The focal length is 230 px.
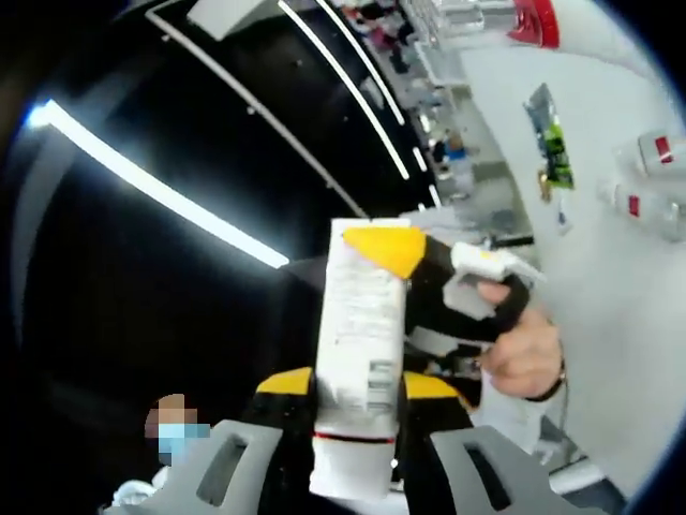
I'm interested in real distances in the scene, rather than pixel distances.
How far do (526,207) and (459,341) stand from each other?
0.537m

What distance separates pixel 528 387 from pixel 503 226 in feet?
14.395

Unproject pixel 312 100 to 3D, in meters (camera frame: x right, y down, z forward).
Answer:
(-0.704, -2.661, 2.846)

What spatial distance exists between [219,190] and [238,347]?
66.51 inches

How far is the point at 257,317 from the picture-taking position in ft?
7.819

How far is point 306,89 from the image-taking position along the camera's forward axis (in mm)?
2717

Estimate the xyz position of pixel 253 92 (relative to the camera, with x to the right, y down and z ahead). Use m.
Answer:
(-1.302, -2.209, 2.011)

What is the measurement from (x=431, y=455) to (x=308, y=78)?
4211 millimetres

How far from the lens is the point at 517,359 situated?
0.119 m

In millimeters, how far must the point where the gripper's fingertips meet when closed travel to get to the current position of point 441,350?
69

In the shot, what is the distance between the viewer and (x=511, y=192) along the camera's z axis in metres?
2.927

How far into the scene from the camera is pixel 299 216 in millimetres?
2908

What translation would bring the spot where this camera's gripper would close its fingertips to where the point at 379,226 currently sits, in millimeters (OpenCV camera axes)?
(3, -80, 8)

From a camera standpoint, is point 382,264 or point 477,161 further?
point 477,161

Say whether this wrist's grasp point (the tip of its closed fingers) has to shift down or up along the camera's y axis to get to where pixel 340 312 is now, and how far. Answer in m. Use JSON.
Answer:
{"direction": "up", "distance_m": 0.033}

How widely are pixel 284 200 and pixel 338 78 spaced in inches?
110.78

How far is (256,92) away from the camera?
2051 mm

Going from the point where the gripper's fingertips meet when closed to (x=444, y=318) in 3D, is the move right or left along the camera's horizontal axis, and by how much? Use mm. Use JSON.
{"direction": "right", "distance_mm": 55}

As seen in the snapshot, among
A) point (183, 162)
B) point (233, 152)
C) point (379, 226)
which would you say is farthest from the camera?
point (233, 152)

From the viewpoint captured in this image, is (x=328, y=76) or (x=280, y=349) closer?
(x=280, y=349)

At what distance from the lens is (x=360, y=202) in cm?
396.2

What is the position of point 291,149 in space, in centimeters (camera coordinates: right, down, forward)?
(-87.0, -156.6, 263.4)

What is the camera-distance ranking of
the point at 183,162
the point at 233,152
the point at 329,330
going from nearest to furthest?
1. the point at 329,330
2. the point at 183,162
3. the point at 233,152

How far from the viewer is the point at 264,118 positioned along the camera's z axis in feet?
7.215

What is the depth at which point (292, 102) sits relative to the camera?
8.375ft

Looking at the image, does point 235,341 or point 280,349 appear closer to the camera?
point 235,341
